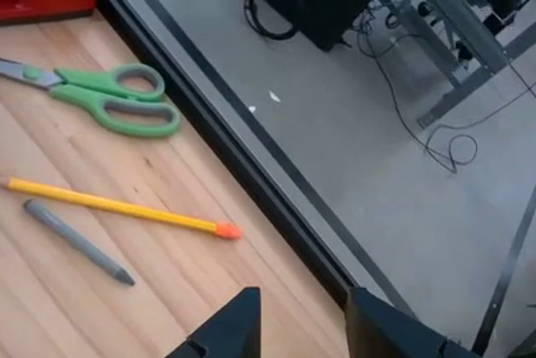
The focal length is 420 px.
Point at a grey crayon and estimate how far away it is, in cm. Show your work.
Position in the image: (35, 209)
Edge pixels: (26, 201), (133, 283)
Apparent size = √((133 - 26)² + (283 - 201)²) = 135 px
Real size ≈ 8.9 cm
Distance = focal length · real size / apparent size = 420 · 8.9 / 135 = 27.7 cm
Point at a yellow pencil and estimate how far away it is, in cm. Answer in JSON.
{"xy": [227, 230], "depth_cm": 34.7}
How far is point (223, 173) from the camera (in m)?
0.382
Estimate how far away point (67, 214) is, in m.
0.288
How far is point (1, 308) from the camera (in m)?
0.244
